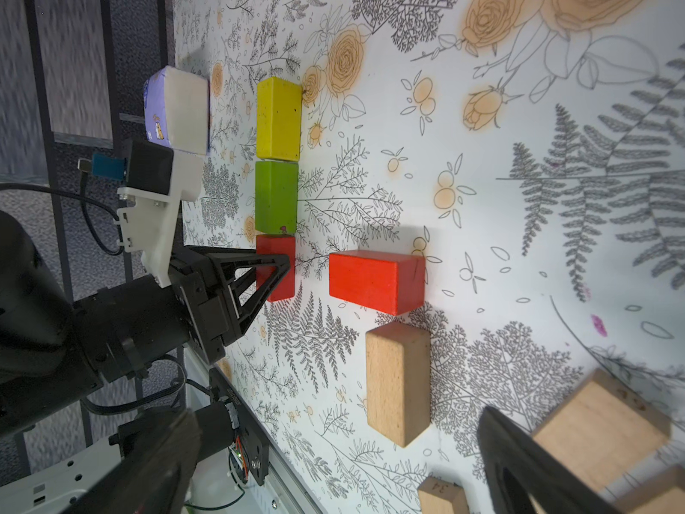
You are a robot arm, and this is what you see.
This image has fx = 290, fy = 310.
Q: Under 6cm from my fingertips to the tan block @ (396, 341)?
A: no
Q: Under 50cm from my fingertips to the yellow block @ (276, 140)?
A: yes
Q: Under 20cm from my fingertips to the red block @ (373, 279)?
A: yes
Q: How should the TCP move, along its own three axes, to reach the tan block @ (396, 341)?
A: 3.5cm right, 2.6cm down, 6.7cm forward
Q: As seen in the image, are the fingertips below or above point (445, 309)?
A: below
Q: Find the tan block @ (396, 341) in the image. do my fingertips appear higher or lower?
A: lower
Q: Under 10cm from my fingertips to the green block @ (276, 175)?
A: no
